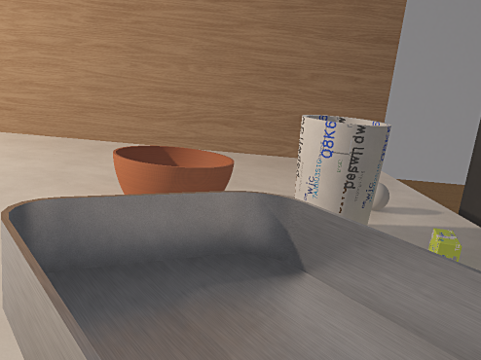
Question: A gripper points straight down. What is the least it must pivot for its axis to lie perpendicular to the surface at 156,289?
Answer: About 0 degrees.

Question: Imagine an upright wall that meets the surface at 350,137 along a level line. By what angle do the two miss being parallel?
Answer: About 1 degree.

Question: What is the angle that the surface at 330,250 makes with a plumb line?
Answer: About 0 degrees.

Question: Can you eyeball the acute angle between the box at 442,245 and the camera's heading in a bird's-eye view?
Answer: About 11 degrees.

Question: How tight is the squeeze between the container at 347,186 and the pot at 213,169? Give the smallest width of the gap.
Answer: About 6.9 cm.

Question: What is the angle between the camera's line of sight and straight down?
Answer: About 79 degrees.

